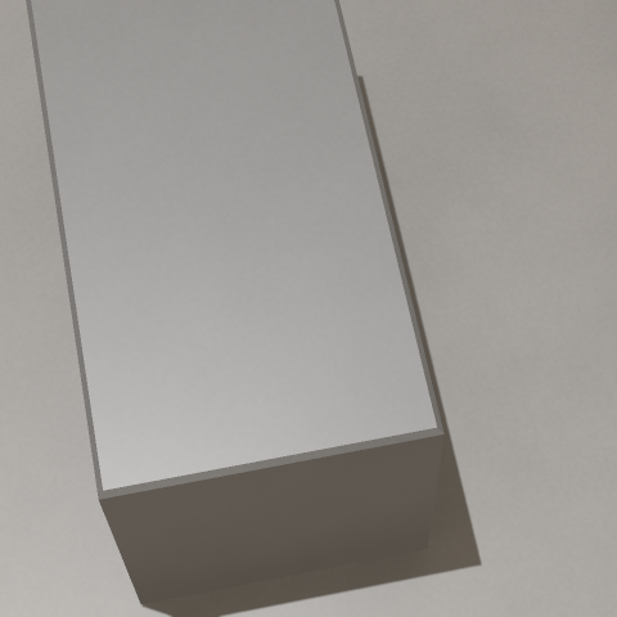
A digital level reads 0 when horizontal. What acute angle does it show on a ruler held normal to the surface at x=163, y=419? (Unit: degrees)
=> 90°.
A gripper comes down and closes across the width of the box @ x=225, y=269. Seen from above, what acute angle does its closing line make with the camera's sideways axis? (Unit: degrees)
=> 9°.
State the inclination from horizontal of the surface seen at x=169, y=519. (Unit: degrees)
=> 90°.
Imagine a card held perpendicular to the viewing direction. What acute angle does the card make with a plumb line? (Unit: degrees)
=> 65°.
